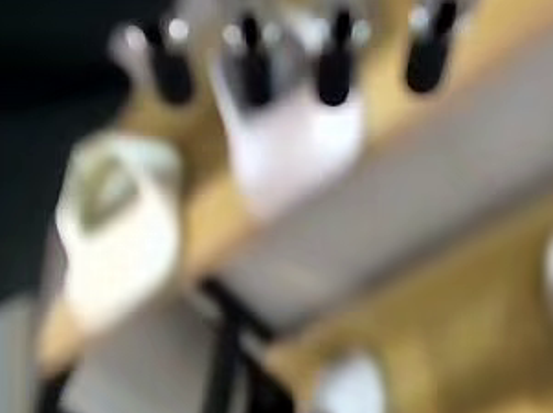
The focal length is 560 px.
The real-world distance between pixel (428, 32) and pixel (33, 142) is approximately 12.3 cm.
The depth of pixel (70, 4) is 5.8 cm.
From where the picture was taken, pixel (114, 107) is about 7.2 cm away.
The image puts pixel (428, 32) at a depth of 15.6 cm.
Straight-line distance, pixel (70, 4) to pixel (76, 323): 37.8 cm.
